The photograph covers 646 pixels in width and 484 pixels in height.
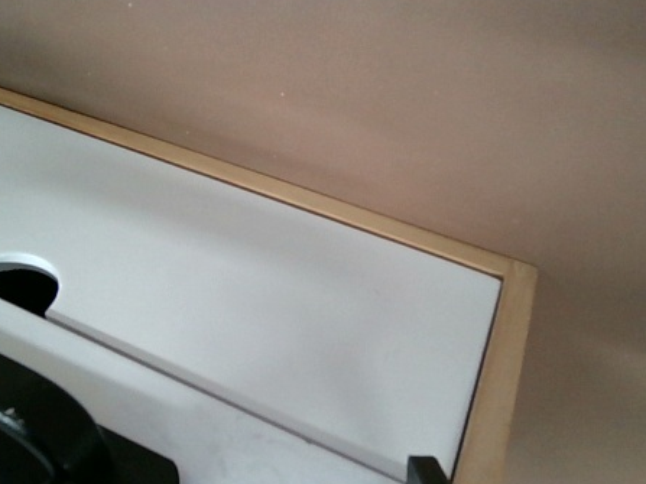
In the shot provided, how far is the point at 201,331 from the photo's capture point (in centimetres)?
18.0

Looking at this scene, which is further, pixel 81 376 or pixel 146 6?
pixel 146 6

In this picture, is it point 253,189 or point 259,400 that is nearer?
point 259,400

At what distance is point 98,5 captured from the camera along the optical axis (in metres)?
0.230

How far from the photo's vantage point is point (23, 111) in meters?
0.266

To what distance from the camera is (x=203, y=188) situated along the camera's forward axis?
0.236 m

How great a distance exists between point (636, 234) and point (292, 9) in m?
0.145

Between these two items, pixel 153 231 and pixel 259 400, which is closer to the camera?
pixel 259 400

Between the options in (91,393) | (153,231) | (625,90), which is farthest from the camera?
(153,231)

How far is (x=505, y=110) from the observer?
0.641 ft

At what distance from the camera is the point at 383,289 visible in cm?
20.4

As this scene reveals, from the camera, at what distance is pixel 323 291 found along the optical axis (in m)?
0.200

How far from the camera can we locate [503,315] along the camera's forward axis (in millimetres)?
201

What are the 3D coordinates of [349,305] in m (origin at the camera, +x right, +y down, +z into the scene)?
(0.009, 0.022, 0.197)

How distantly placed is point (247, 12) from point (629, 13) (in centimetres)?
12.4

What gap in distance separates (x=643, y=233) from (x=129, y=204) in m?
0.192

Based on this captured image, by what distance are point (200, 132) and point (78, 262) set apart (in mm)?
85

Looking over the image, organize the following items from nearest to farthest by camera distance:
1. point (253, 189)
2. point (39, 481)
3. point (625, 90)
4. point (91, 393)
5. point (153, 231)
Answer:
point (39, 481)
point (91, 393)
point (625, 90)
point (153, 231)
point (253, 189)

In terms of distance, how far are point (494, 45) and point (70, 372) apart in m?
0.167

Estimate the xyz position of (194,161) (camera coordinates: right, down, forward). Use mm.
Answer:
(-58, -36, 248)

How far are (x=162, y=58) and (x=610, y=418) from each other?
25.2 cm

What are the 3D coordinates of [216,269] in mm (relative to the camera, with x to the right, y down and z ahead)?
(-39, 10, 202)

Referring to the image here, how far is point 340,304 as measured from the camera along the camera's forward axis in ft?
0.646
